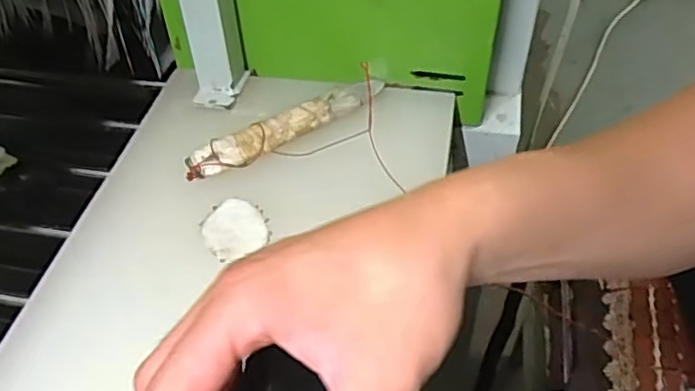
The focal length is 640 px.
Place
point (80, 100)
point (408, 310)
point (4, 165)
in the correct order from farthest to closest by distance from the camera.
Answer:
point (80, 100) > point (4, 165) > point (408, 310)

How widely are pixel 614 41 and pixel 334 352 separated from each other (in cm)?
186.5

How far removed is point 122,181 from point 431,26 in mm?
364

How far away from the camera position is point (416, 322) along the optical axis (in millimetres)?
232

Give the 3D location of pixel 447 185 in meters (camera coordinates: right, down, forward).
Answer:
(0.042, -0.004, 0.269)

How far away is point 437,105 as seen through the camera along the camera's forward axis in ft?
1.69

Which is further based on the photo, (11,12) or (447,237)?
(11,12)

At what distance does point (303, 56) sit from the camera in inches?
26.74

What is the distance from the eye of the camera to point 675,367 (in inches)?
23.03

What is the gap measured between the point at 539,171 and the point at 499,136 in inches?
9.54

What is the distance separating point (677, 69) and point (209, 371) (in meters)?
2.10

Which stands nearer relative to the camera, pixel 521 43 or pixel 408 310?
pixel 408 310

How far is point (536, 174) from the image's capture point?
0.944 feet

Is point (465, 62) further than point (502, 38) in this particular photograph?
Yes

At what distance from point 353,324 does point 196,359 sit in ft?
0.19

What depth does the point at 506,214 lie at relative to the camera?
10.49 inches

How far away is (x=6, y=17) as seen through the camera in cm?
53.3

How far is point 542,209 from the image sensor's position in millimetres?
277

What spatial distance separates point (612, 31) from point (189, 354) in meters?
1.87

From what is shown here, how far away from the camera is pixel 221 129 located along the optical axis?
48.5cm

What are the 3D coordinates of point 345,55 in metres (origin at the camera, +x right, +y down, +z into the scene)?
(-0.002, -0.151, 0.688)

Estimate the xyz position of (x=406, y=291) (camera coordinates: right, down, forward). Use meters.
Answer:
(0.021, 0.035, 0.234)

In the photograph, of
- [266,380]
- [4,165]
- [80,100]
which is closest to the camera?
[266,380]
